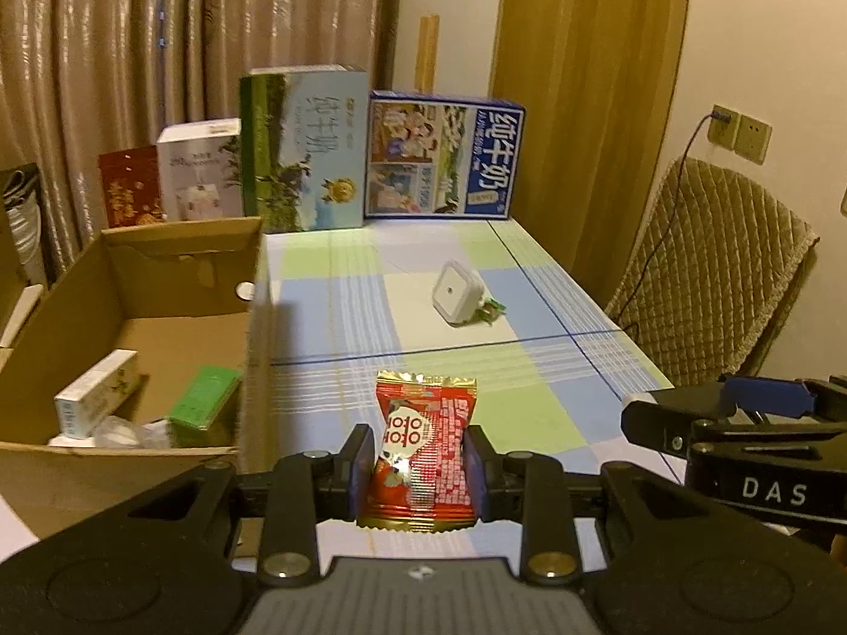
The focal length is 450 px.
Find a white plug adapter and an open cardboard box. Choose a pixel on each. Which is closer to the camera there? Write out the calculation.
White plug adapter: pixel (457, 292), depth ≈ 56.5 cm
Open cardboard box: pixel (129, 304), depth ≈ 50.1 cm
Comparison: 50.1 < 56.5
Answer: open cardboard box
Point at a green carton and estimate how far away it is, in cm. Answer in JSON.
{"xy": [205, 398], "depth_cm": 27.0}
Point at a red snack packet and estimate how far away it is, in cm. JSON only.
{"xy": [423, 447], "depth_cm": 15.2}
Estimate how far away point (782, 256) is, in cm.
65.5
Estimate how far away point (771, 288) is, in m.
0.68
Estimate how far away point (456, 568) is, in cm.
6.0
